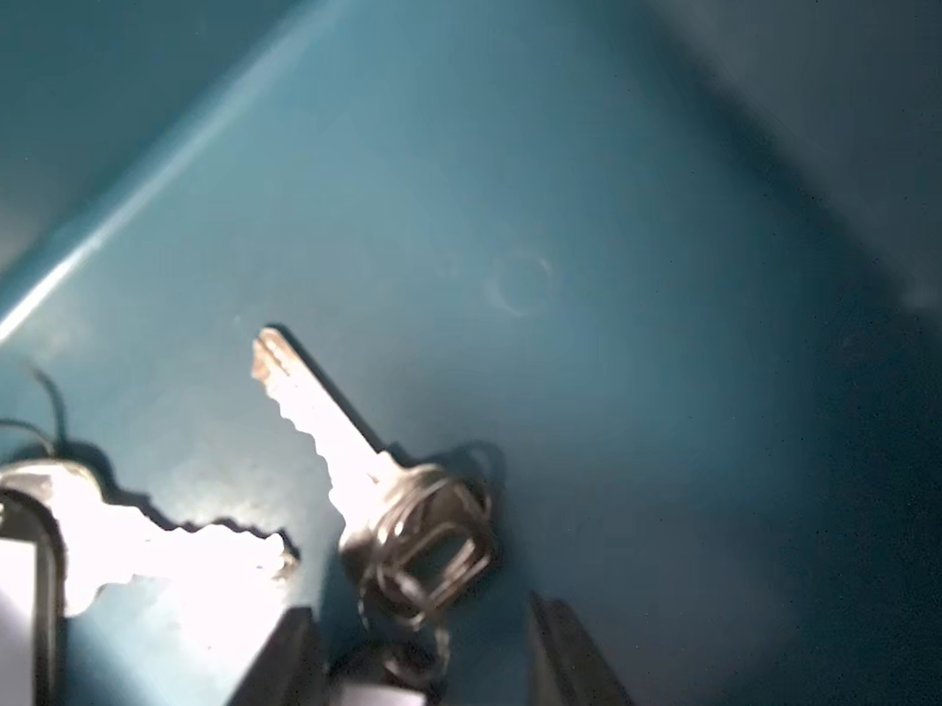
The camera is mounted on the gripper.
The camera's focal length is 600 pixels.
- By how much, and which way, is the open teal drawer seen at (x=172, y=72) off to the side of the gripper? Round it. Say it as you would aloud.
- four centimetres to the left
- Tell me how much farther the gripper must advance to line up with the open teal drawer seen at (x=172, y=72). Round it. Say it as you would aloud.
- four centimetres
- Does the robot need to move its hand up or down, as its camera sees things, to point at the open teal drawer seen at (x=172, y=72)?
- up
